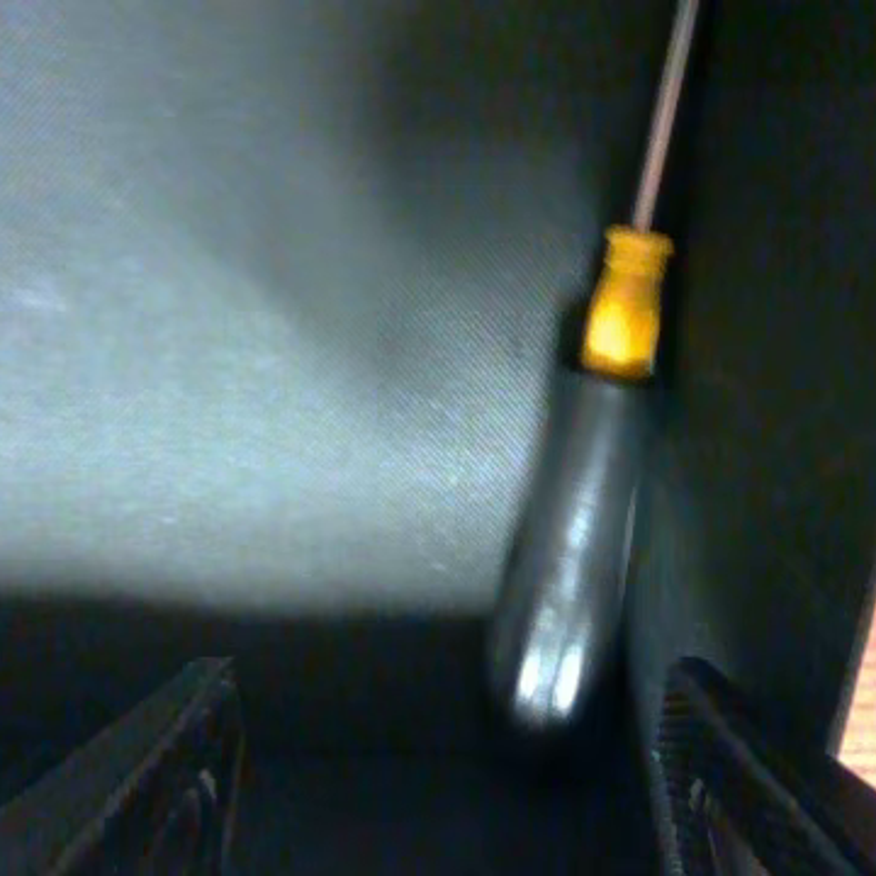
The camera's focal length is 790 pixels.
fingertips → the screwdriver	6 cm
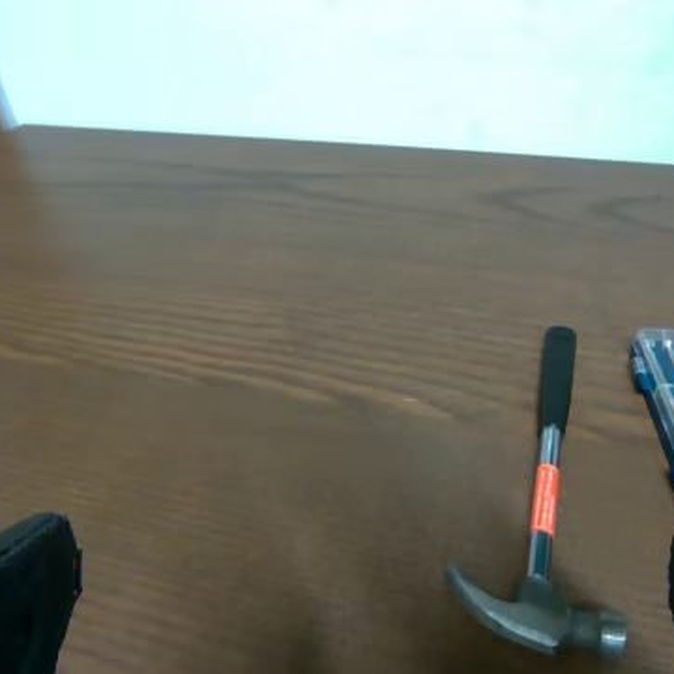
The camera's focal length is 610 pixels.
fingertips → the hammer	14 cm
